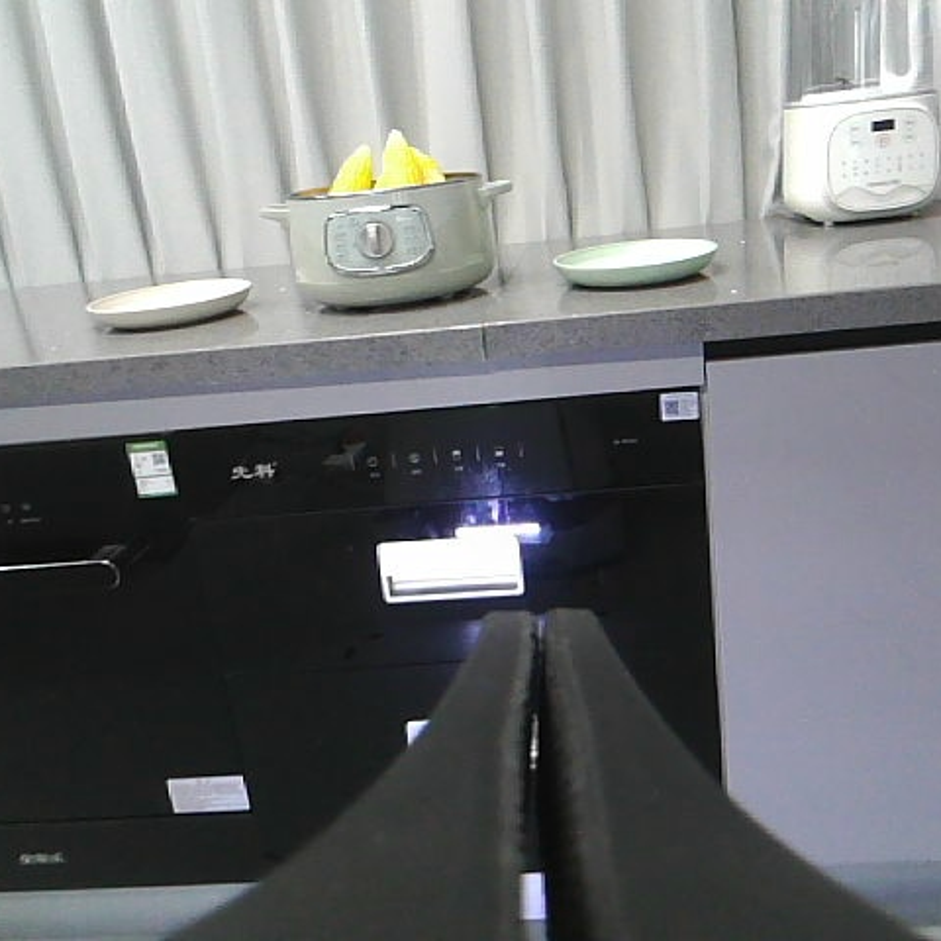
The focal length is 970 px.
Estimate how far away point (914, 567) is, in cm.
108.1
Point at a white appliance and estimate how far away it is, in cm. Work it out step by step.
Position in the image: (861, 148)
Endpoints: (785, 111), (936, 111)
Size in pixels = 936 − 785 = 151 px
Real size ≈ 20.1 cm
Depth = focal length × real size / size in pixels = 970 × 20.1 / 151 = 129.1 cm
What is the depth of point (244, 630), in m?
1.154
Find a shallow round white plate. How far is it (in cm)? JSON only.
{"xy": [181, 302], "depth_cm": 116.0}
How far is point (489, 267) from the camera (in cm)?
117.9
